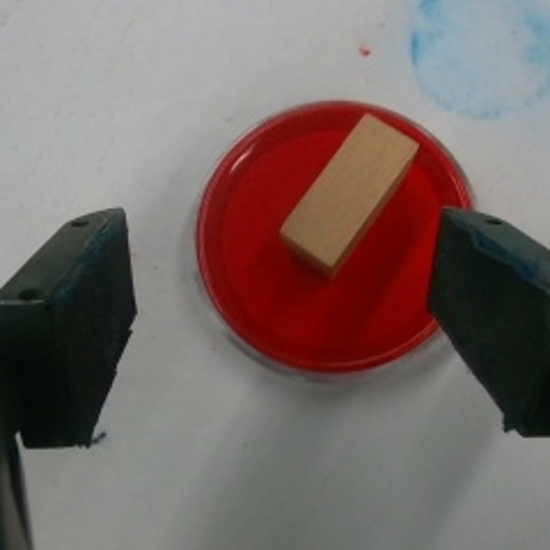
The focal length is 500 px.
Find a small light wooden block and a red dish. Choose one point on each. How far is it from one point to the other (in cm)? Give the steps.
Small light wooden block: pixel (333, 216), depth ~ 11.5 cm
Red dish: pixel (335, 326), depth ~ 13.4 cm
Gap across the image ~ 2.8 cm
Depth gap = 13.4 - 11.5 = 1.9 cm
Straight-line distance = sqrt(gap across the image**2 + depth gap**2) = sqrt(2.8**2 + 1.9**2) = 3.4 cm
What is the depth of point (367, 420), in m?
0.14
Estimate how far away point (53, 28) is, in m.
0.18
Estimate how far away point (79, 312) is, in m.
0.08
